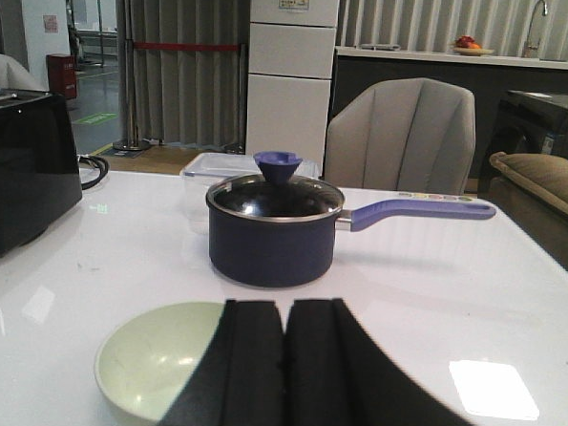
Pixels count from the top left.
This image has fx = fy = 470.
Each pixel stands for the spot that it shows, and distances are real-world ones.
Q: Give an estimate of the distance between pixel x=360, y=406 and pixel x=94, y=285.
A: That's roughly 51.9cm.
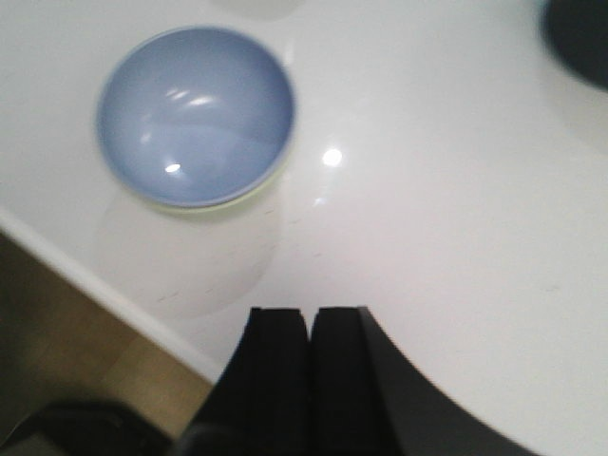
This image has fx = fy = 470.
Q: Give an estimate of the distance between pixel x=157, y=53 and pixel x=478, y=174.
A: That's roughly 27.0cm.
